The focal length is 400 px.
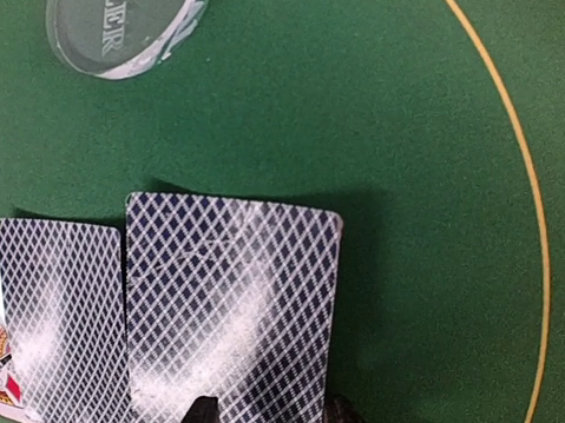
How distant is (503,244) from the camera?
0.08 metres

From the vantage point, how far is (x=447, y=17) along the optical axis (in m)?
0.08

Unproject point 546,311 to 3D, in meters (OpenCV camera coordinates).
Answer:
(0.063, 0.024, 0.080)

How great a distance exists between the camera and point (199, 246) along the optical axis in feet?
0.33

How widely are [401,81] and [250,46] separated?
1.51 inches

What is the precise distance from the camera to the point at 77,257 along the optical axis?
11.5 centimetres

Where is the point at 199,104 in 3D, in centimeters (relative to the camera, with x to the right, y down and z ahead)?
(-2.1, -2.8, 10.1)

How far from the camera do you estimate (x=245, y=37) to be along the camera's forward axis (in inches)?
3.77

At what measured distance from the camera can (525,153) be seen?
79 millimetres

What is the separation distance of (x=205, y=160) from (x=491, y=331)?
3.25 inches

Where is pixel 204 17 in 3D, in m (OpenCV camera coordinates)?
(-0.021, -0.052, 0.098)

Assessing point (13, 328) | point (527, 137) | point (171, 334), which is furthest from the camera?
point (13, 328)

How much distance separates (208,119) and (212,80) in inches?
0.41

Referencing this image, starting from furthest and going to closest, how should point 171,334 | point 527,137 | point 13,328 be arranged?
1. point 13,328
2. point 171,334
3. point 527,137

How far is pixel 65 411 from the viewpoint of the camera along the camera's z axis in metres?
0.12

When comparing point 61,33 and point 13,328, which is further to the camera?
point 13,328

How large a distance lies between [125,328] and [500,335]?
0.10 metres

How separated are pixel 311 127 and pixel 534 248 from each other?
60 mm

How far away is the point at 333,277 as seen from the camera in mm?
92

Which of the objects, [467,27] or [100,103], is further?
[100,103]

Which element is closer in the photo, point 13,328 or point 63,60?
point 63,60

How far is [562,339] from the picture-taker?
7.9 centimetres

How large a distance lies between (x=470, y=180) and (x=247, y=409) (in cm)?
8.1
